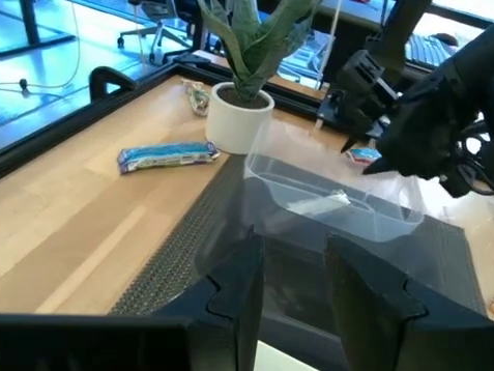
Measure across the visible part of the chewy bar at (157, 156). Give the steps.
True size: about 13.5 cm
Endpoints: (118, 161), (216, 149)
Size in pixels = sqrt((216 - 118)^2 + (161 - 149)^2) = 99 px
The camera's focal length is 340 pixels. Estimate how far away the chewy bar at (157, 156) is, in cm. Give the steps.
Distance = focal length * true size / size in pixels = 340 * 13.5 / 99 = 46.4 cm
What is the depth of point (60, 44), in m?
2.750
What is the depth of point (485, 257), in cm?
45.7
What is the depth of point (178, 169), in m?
0.457
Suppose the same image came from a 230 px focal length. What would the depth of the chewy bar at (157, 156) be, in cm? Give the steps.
Distance = focal length * true size / size in pixels = 230 * 13.5 / 99 = 31.4 cm
